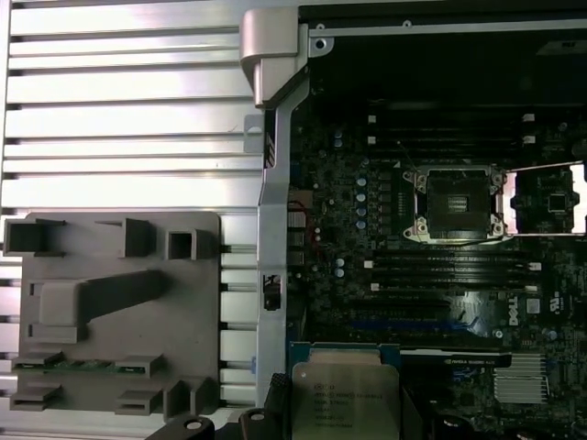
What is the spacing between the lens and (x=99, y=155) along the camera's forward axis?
1.300ft

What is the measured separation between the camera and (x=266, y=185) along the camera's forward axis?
8.63 inches

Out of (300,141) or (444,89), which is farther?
(300,141)

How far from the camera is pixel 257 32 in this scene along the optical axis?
213mm

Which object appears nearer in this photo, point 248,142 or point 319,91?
point 319,91

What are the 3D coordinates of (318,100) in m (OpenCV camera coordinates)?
(0.022, -0.113, 0.328)

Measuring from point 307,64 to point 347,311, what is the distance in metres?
0.224

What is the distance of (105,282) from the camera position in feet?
0.910

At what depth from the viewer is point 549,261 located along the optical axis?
33.3cm

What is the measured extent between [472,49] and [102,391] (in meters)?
0.446

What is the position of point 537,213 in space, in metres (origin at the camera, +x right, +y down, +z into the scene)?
(0.228, -0.011, 0.337)

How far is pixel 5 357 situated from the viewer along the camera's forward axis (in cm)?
39.4

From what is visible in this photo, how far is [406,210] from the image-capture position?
0.344 meters

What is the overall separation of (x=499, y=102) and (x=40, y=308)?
1.338 ft

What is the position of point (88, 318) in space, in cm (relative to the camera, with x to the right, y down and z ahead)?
(-14.4, 6.6, 25.1)

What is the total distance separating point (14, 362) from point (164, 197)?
220 millimetres

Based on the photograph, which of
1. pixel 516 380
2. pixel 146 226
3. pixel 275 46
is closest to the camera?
pixel 275 46

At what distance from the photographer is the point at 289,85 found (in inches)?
8.57

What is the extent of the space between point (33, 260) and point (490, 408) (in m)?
0.484

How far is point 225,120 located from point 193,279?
170mm

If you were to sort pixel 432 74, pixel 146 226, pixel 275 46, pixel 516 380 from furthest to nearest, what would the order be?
pixel 146 226 → pixel 516 380 → pixel 432 74 → pixel 275 46

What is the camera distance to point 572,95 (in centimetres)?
31.2
